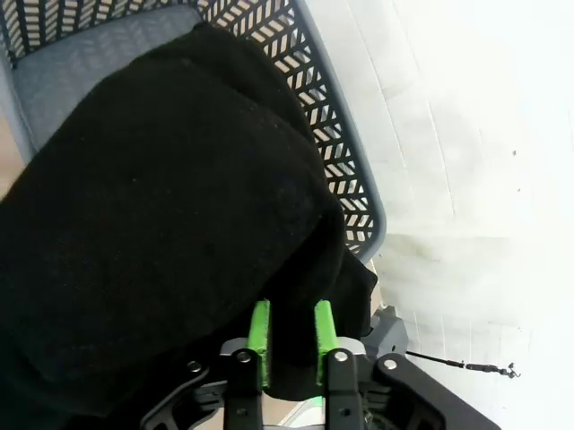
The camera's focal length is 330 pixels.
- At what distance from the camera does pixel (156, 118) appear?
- 0.104 m
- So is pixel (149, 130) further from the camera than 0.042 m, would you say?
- yep
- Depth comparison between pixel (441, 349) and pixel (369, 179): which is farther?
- pixel (441, 349)
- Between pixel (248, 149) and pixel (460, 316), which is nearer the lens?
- pixel (248, 149)
